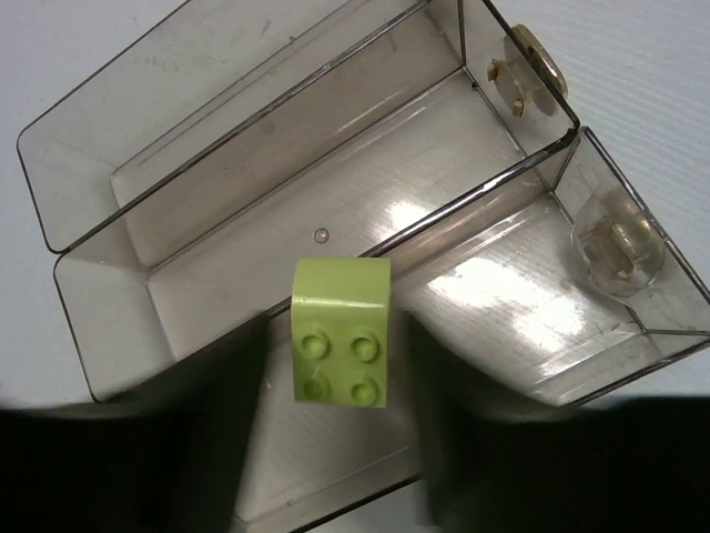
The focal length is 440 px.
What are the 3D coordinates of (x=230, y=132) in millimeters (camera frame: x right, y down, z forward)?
(-55, -61, 189)

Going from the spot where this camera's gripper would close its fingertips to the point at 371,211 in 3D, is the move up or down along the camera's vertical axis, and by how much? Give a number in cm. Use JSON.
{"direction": "up", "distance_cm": 4.9}

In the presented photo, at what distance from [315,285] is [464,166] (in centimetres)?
12.5

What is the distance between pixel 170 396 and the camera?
0.07m

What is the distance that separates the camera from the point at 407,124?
23.1 cm

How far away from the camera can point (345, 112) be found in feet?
0.74

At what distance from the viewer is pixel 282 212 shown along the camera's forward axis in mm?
245

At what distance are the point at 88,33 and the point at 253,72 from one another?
0.482ft

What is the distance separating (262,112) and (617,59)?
171 millimetres

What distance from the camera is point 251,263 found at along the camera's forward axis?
247 millimetres

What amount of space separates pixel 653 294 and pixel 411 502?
141 millimetres

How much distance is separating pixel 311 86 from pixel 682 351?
0.17 metres

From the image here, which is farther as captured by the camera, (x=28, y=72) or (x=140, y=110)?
(x=28, y=72)

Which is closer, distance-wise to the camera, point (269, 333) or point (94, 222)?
point (269, 333)

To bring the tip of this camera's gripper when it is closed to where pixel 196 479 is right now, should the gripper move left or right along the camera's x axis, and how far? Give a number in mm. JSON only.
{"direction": "left", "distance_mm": 21}

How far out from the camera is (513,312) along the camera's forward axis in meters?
0.20

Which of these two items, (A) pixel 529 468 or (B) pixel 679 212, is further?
(B) pixel 679 212

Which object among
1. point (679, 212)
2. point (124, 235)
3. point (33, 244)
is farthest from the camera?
point (33, 244)

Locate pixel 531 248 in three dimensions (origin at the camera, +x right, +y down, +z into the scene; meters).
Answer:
(0.084, -0.012, 0.206)

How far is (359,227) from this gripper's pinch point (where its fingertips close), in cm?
9.2

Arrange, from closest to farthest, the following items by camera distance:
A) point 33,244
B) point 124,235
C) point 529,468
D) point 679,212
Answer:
point 529,468
point 679,212
point 124,235
point 33,244

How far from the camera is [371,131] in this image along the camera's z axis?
236 millimetres

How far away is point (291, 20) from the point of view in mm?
245

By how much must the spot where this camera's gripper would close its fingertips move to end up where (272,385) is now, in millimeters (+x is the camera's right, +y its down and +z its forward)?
(-38, 44, 85)

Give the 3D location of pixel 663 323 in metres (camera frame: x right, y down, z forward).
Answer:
(0.117, 0.019, 0.163)

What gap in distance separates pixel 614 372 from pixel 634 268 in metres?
0.04

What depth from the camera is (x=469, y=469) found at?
6.0 cm
